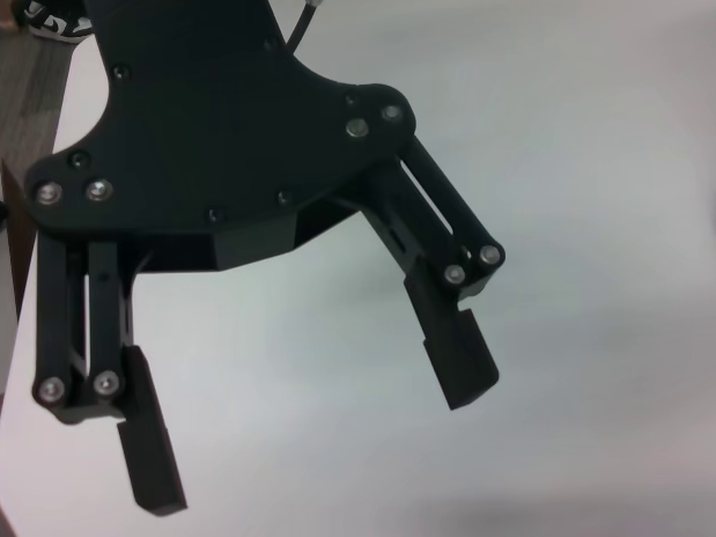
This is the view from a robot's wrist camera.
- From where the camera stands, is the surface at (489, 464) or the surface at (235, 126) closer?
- The surface at (235, 126)
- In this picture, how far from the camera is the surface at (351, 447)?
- 30.0 cm
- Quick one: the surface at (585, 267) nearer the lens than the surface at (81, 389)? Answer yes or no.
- No
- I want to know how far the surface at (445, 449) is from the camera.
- 29.1 cm
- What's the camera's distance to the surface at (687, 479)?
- 26.7 cm
